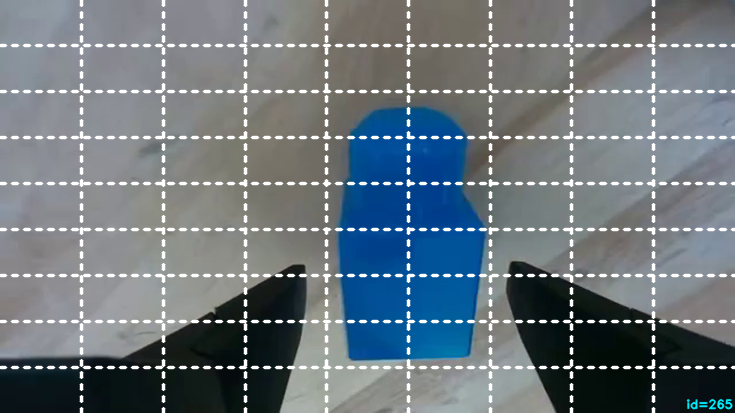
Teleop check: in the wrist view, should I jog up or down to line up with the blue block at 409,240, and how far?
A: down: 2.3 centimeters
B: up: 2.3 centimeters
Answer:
B: up: 2.3 centimeters
